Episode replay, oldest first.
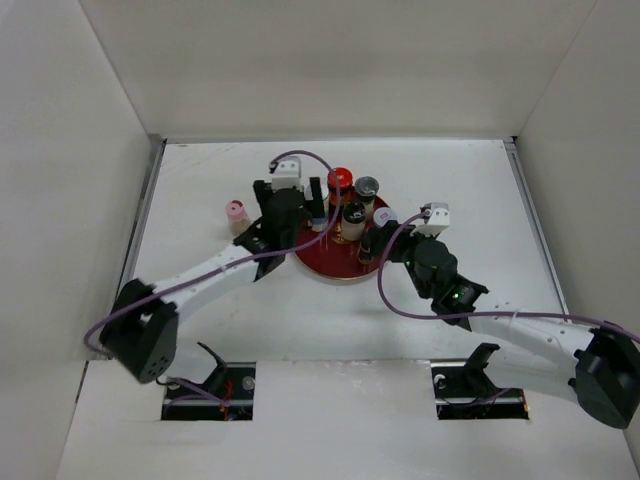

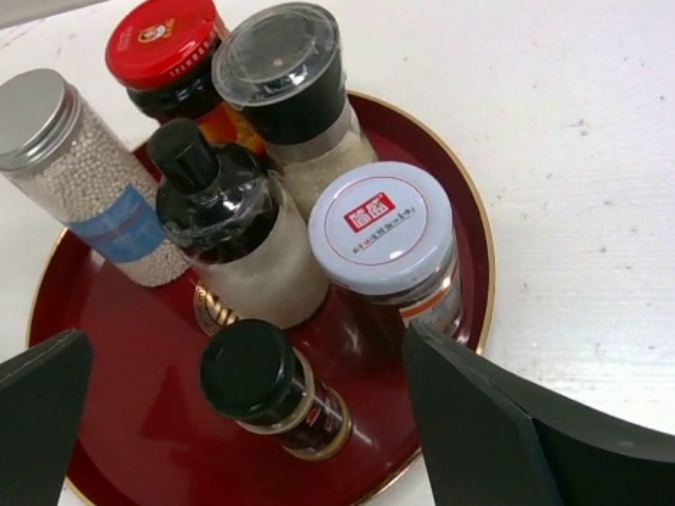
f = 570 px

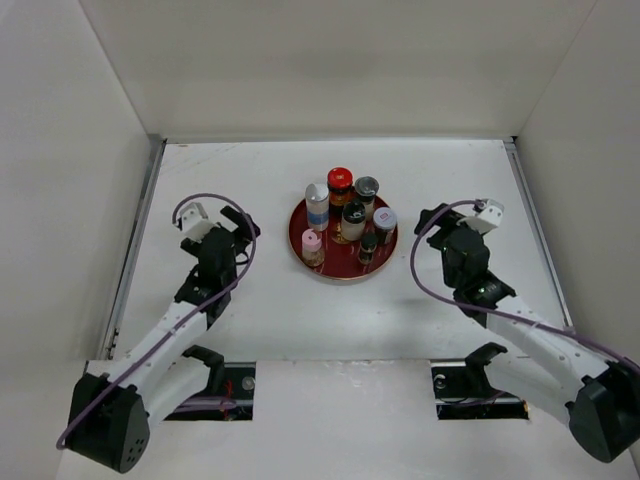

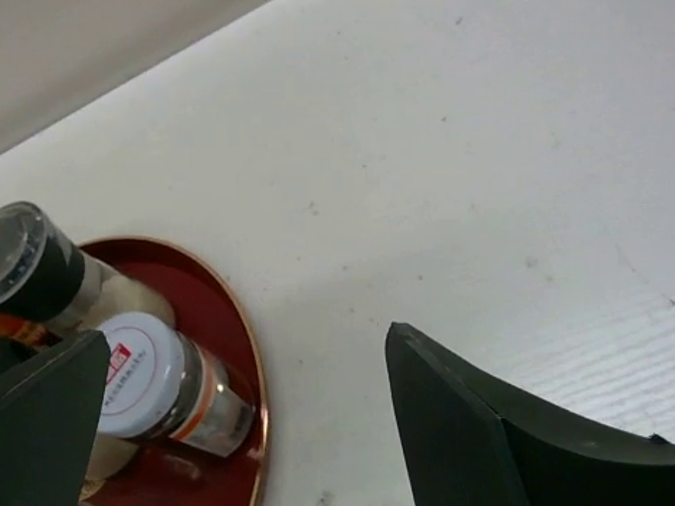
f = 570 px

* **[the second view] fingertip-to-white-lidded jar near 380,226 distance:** 11.1cm
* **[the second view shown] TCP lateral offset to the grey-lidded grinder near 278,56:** Right by 1.2cm
